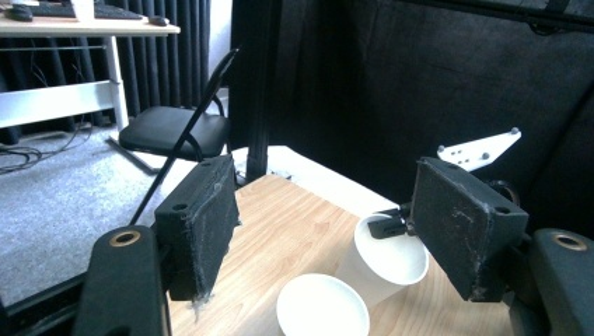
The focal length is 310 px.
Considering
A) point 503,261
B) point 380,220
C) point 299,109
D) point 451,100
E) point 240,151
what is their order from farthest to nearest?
1. point 240,151
2. point 299,109
3. point 451,100
4. point 380,220
5. point 503,261

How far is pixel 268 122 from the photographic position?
5.135 feet

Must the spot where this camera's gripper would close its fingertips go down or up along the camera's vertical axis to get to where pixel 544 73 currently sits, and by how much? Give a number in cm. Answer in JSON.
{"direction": "up", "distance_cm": 31.2}

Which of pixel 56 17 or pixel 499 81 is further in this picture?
pixel 56 17

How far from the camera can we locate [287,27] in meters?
1.411

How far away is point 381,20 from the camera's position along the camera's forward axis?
3.865ft

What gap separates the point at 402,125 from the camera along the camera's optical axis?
1.261 metres

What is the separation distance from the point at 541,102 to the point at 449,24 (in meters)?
0.402

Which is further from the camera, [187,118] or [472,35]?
[187,118]

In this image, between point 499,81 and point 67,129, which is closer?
point 499,81

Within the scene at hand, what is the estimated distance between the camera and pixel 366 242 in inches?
14.64

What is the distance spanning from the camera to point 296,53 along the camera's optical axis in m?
1.479

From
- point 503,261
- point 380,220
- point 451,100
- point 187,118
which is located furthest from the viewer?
point 187,118

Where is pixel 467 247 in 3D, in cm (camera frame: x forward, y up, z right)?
(7.7, -2.0, 4.3)

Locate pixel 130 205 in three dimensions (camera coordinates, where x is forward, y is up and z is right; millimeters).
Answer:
(1412, -169, -774)

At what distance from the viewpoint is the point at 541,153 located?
102.0cm

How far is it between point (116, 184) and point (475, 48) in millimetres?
1677

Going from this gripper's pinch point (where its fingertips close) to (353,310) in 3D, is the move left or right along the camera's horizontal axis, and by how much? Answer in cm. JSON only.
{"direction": "right", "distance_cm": 4.7}

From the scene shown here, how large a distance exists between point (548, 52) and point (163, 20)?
1473 mm

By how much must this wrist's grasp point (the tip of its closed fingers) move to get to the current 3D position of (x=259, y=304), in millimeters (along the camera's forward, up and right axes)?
(290, -173, -59)

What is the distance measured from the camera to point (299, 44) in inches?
57.33

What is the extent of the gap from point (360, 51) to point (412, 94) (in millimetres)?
284

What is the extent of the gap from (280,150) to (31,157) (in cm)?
138.8

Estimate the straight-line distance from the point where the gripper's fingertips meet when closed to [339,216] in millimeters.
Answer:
490

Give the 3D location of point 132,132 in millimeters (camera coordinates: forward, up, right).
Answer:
(1094, 132, -595)

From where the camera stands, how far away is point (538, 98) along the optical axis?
0.987m

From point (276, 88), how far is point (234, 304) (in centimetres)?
130.0
